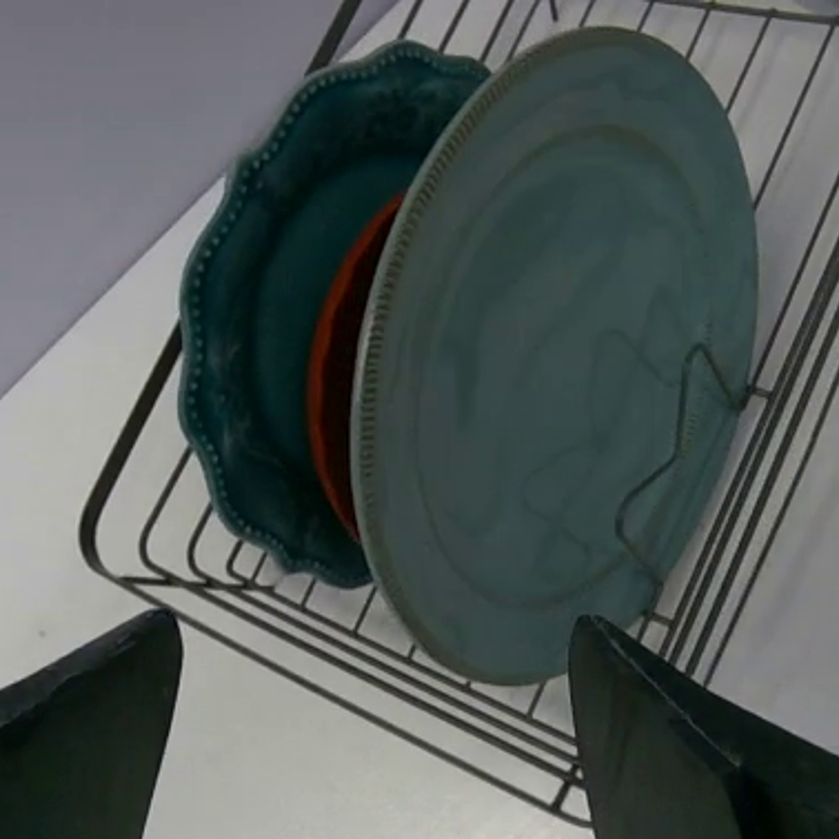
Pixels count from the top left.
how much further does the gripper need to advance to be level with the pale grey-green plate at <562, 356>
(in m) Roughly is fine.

0.15

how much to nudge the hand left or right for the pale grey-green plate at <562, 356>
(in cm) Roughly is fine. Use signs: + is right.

+6

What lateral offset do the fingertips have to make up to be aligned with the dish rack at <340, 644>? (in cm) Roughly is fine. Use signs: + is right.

-3

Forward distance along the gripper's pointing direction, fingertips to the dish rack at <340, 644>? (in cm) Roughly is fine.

15

